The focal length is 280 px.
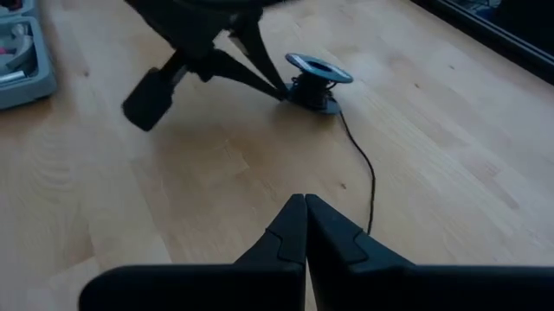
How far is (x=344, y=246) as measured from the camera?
0.065 metres

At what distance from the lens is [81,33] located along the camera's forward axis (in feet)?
1.136

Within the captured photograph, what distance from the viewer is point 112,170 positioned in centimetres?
23.9

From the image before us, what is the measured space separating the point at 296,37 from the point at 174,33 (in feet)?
0.690

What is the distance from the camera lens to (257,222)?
223 millimetres

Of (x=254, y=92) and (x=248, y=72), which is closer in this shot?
(x=248, y=72)

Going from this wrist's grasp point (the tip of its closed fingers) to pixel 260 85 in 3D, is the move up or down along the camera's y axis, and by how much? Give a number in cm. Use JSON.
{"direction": "up", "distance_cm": 8.1}

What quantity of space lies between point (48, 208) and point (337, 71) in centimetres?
27.1

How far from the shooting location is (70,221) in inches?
8.32

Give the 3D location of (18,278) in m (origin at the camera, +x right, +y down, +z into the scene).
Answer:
(-0.174, 0.082, 0.187)

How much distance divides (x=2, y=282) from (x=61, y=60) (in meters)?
0.239

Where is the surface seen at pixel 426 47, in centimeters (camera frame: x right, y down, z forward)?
(20.1, -14.9, 38.5)

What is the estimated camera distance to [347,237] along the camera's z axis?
7.0cm

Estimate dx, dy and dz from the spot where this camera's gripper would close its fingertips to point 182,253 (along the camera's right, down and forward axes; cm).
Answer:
(-8.2, 5.2, 9.5)

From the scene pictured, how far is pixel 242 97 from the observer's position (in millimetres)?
302

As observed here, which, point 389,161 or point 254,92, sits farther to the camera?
point 254,92

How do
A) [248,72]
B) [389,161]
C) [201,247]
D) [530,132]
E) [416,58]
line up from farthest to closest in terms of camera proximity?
[416,58] > [530,132] > [389,161] > [248,72] > [201,247]

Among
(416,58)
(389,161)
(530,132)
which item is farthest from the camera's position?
(416,58)

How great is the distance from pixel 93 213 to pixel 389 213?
0.236 m

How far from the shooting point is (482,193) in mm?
253

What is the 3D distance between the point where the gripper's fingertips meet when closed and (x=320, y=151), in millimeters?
162

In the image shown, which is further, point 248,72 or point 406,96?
point 406,96

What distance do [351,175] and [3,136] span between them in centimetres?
31.4

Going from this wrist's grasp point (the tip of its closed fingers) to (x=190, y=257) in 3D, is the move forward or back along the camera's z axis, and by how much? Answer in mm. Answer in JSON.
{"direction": "forward", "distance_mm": 94}

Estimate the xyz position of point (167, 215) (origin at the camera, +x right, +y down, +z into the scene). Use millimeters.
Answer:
(-88, 46, 220)

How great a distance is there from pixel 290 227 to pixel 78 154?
0.250 meters

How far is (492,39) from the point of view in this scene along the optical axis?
392mm
